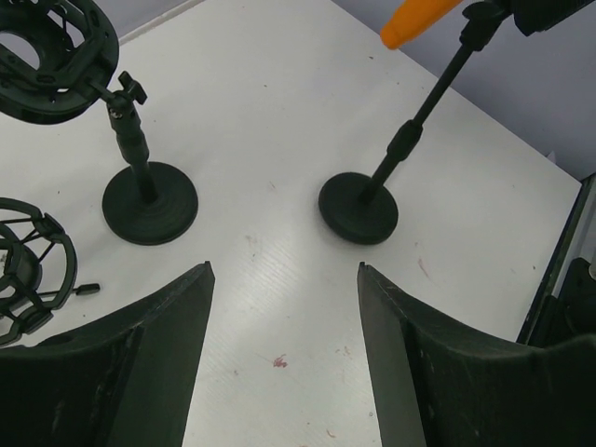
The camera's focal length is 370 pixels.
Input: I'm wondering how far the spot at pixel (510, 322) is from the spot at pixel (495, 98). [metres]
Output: 0.417
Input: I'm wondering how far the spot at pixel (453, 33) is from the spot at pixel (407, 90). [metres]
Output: 0.133
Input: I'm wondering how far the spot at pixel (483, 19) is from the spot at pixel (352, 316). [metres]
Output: 0.329
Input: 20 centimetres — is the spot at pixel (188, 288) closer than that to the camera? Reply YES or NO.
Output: YES
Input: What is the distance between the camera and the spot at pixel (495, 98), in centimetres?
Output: 67.0
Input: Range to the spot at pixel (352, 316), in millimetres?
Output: 450
